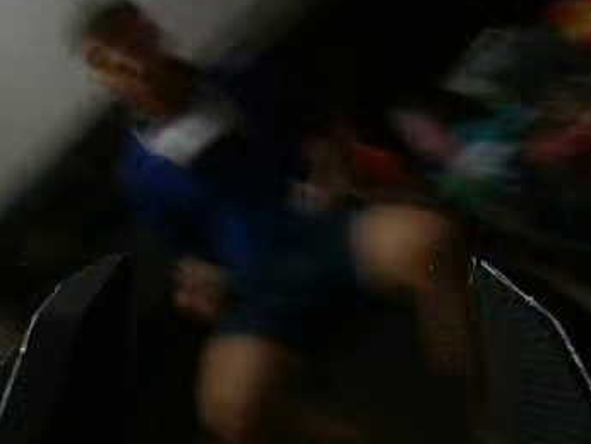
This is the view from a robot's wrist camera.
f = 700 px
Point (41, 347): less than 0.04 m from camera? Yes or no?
no
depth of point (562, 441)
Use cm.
about 8.3 cm
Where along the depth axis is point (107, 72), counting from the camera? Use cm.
about 129.0 cm
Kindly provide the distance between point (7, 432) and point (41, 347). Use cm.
about 1.2 cm
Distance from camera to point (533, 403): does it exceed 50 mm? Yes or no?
yes
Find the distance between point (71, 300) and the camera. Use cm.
about 8.9 cm
